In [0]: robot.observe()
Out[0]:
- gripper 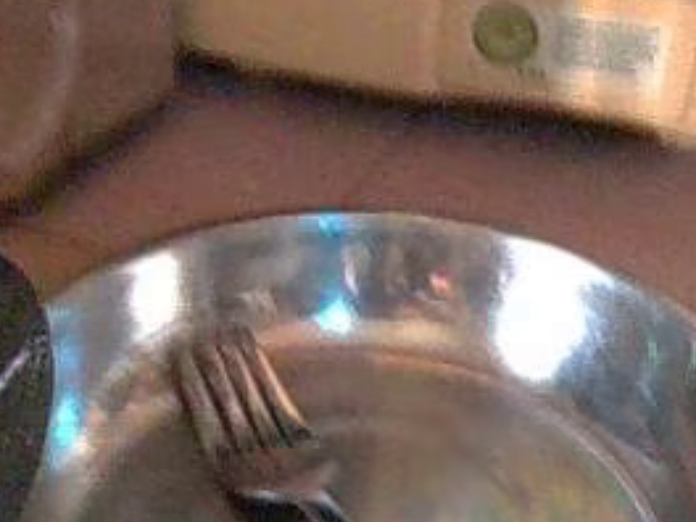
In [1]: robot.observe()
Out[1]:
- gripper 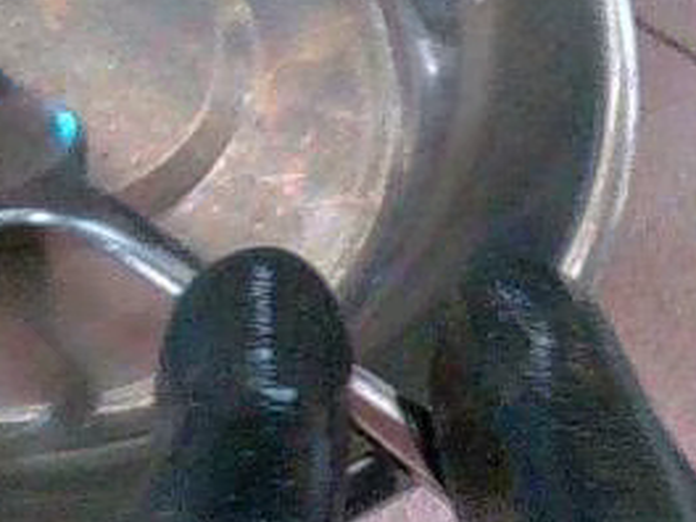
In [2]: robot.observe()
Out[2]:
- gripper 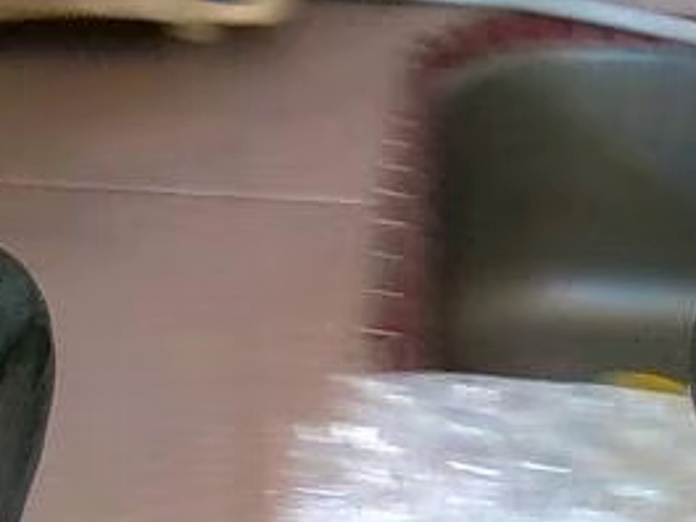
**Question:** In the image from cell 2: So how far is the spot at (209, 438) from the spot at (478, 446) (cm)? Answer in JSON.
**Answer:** {"answer_cm": 8.3}

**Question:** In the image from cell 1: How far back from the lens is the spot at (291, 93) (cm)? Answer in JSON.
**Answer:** {"answer_cm": 18.0}

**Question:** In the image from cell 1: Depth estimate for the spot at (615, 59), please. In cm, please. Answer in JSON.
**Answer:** {"answer_cm": 16.6}

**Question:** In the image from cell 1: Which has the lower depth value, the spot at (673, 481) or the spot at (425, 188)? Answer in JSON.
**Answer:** {"answer": "spot at (673, 481)"}

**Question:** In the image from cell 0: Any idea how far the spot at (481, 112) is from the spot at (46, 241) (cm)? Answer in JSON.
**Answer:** {"answer_cm": 15.8}

